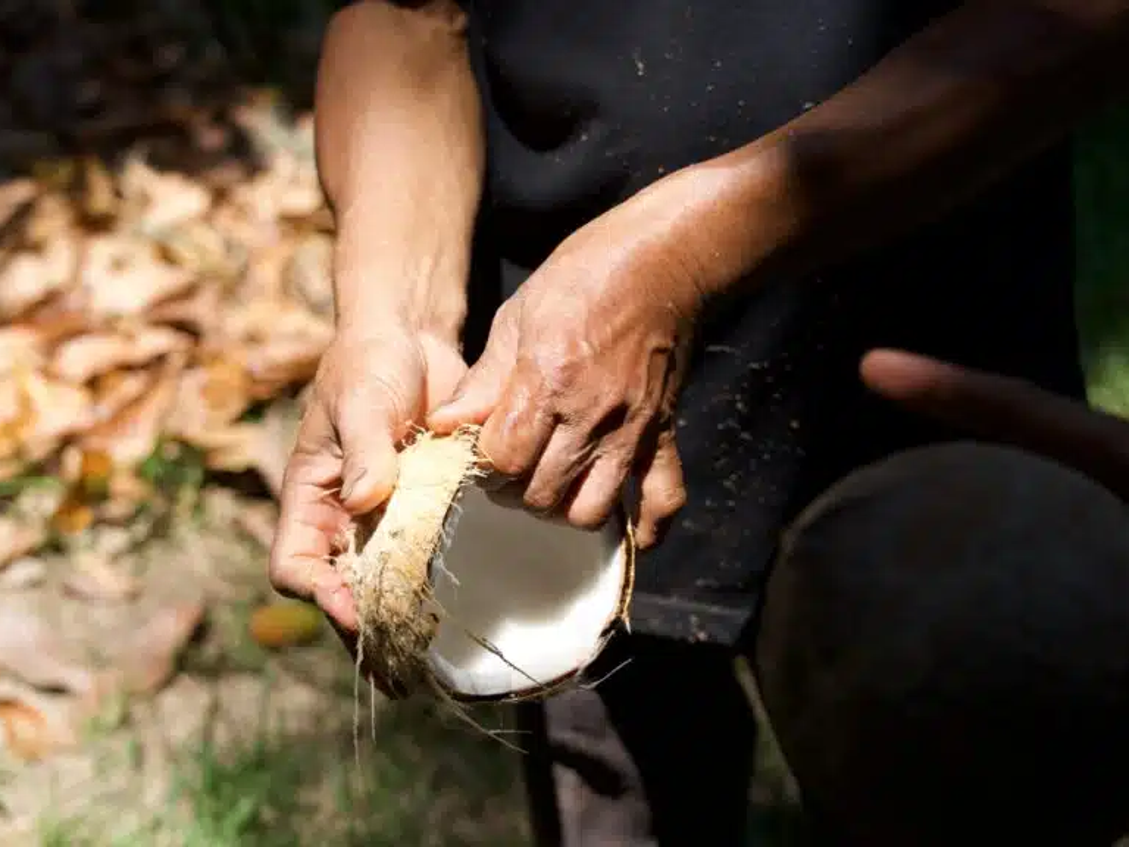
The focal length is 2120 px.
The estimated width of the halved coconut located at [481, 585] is ten centimetres.
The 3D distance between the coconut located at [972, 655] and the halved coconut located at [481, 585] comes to nineteen centimetres.
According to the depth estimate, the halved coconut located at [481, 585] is eighty-five centimetres from the camera.
